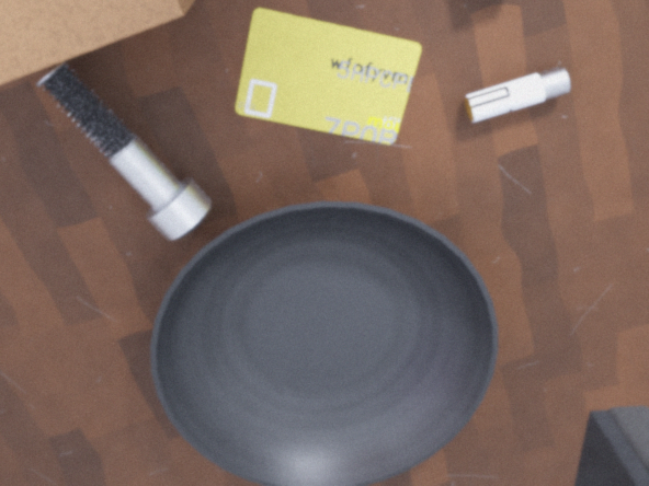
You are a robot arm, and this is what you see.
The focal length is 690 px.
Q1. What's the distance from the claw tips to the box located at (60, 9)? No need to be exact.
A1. 9 inches.

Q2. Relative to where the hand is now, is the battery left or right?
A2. Right.

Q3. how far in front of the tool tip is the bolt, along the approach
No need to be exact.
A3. 10 inches.

